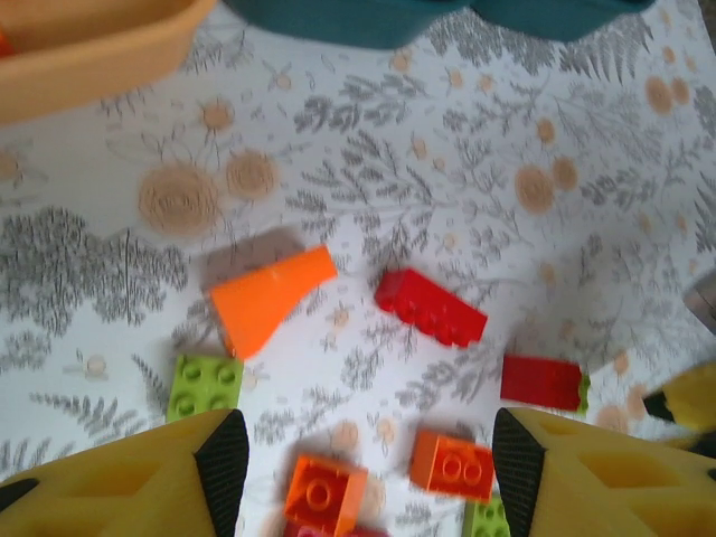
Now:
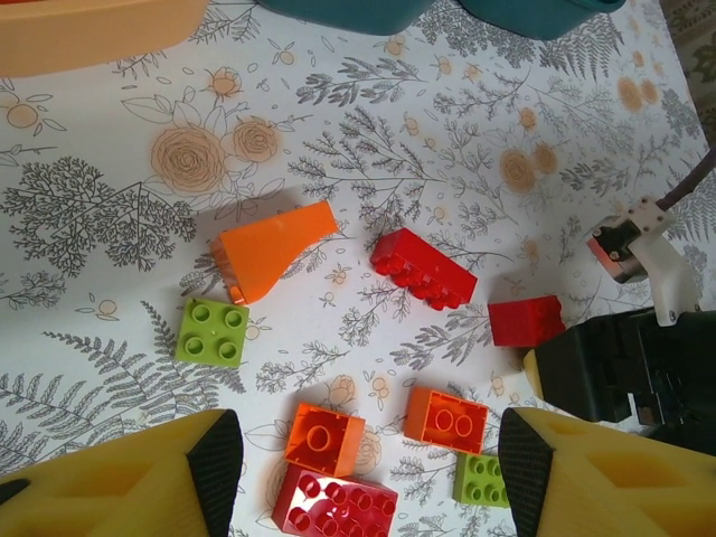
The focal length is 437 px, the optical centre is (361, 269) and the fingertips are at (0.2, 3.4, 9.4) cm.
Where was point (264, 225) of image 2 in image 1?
[259, 277]
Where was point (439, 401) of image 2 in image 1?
[446, 445]
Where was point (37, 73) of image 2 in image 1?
[16, 120]
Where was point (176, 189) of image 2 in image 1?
[166, 234]
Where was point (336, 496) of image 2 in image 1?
out of view
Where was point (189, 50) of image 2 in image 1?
[178, 82]
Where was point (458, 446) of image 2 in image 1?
[466, 493]
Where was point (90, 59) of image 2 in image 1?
[70, 103]
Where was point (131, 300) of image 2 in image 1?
[120, 356]
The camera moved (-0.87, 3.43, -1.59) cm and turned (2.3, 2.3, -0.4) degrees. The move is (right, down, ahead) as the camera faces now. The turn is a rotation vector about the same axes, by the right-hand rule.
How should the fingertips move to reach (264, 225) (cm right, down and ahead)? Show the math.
Match in image 1: (259, 277)
Lens distortion: small
With the camera's turn undone = (259, 277) rotated by (-2.3, -2.3, 0.4) degrees = (240, 294)
Shift in y = 294 - 225 = 69 px
Pixels from centre = 294 - 269 = 25 px
Depth = (focal length * move down - pixels from centre * move ahead) / shift = (437 * 3.43 - 25 * (-1.59)) / 69 = (1498.91 - (-39.75)) / 69 = 1538.66 / 69 = 22.3 cm
Right of the camera = (x - centre x) * depth / focal length = (264 - 361) * 22.3 / 437 = -4.9 cm
Down from the camera = (y - centre y) * depth / focal length = (225 - 269) * 22.3 / 437 = -2.2 cm
Offset = (right, down, depth) - fingertips = (-4.9, -2.2, 22.3) - (0.2, 3.4, 9.4) = (-5.1, -5.6, 12.9) cm
Between the fingers? no
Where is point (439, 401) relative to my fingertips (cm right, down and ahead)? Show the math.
Match in image 1: (446, 445)
Lens distortion: small
With the camera's turn undone = (446, 445) rotated by (-2.3, -2.3, 0.4) degrees = (428, 465)
Shift in y = 465 - 401 = 64 px
Pixels from centre = 465 - 269 = 196 px
Depth = (focal length * move down - pixels from centre * move ahead) / shift = (437 * 3.43 - 196 * (-1.59)) / 64 = (1498.91 - (-311.64)) / 64 = 1810.55 / 64 = 28.3 cm
Right of the camera = (x - centre x) * depth / focal length = (439 - 361) * 28.3 / 437 = 5.1 cm
Down from the camera = (y - centre y) * depth / focal length = (401 - 269) * 28.3 / 437 = 8.5 cm
Offset = (right, down, depth) - fingertips = (5.1, 8.5, 28.3) - (0.2, 3.4, 9.4) = (4.9, 5.1, 18.9) cm
Between the fingers? no
